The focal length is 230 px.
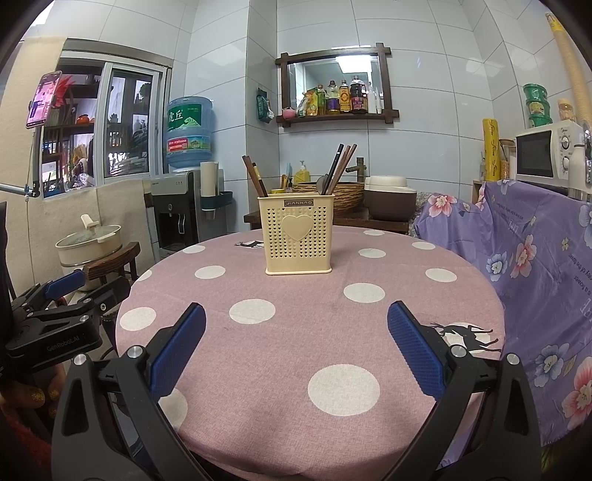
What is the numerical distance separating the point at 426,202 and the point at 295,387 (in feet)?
3.110

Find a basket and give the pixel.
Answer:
(340, 200)

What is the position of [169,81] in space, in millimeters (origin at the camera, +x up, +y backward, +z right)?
(997, -1020, -806)

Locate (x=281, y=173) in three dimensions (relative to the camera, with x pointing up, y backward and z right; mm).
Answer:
(445, -1514, -101)

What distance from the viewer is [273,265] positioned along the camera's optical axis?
1.484ft

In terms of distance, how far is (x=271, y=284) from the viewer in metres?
0.415

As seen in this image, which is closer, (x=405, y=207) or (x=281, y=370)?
(x=281, y=370)

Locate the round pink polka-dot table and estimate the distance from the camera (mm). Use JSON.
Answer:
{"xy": [281, 355], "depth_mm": 239}

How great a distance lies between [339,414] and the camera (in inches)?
6.13

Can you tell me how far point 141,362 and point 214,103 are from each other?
140.7cm

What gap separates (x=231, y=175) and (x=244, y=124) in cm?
29.1

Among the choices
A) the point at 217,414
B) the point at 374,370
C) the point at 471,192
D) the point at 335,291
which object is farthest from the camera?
the point at 471,192

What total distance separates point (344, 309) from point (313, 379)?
14.1 cm

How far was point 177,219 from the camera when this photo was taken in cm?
107.5

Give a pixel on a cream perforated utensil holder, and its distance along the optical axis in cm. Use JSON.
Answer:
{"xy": [299, 233], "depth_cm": 43.0}

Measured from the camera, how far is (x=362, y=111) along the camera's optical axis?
1.125 metres

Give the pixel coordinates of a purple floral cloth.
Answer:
[537,259]

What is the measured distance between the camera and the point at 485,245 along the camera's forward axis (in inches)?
29.19

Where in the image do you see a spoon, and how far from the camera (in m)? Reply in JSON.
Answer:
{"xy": [323, 182], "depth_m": 0.444}

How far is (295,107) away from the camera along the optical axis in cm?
136.2

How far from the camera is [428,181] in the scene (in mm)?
1192

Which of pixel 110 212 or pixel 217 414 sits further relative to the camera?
pixel 110 212
